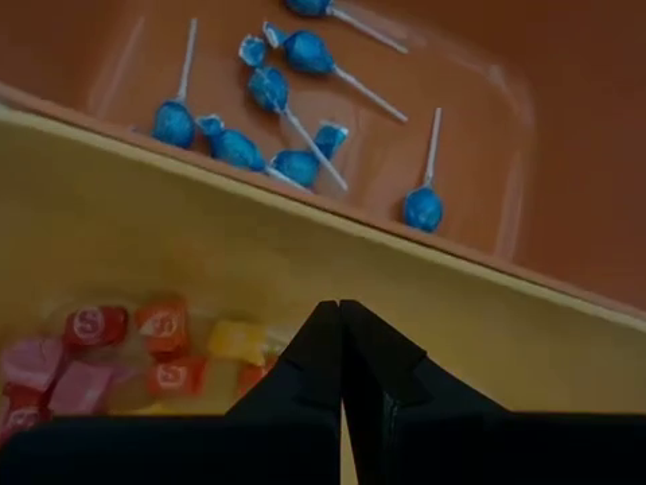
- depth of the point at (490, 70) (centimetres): 28.3
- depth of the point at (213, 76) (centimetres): 22.9
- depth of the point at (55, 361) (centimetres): 18.1
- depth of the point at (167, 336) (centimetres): 19.2
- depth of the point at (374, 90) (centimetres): 25.6
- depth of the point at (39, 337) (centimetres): 18.2
